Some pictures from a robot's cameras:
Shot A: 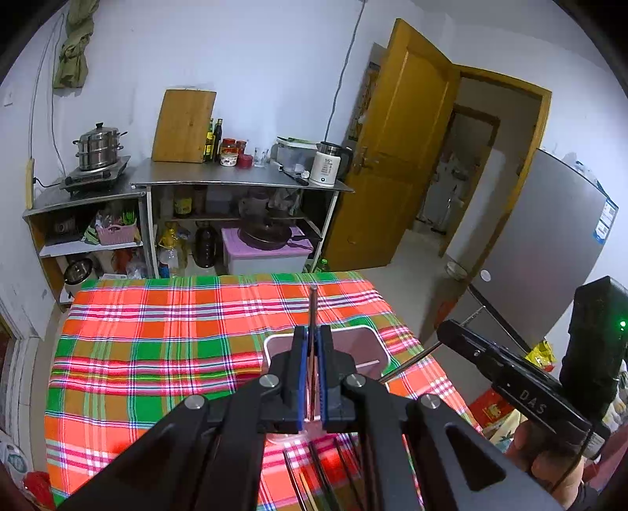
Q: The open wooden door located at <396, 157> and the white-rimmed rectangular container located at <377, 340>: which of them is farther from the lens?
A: the open wooden door
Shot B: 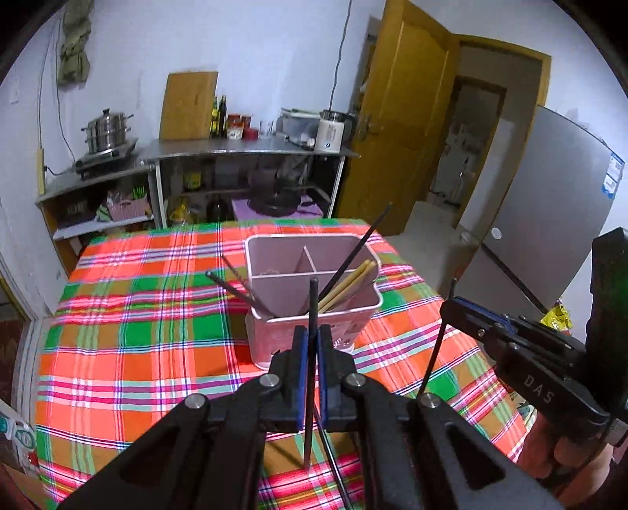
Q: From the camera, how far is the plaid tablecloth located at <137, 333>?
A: about 0.27 m
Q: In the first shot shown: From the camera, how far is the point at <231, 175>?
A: about 1.09 m
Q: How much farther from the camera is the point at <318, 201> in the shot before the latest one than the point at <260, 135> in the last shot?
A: 0.22 m
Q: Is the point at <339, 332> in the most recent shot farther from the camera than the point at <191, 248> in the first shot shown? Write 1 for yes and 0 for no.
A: 0
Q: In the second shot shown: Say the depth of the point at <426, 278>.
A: about 1.71 m
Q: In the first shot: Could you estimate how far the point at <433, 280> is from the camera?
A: about 2.23 m
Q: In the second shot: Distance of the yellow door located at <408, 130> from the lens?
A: about 1.39 m
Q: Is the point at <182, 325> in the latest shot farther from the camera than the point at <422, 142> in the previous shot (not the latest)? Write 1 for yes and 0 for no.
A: 0
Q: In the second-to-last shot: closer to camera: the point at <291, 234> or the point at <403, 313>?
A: the point at <291, 234>
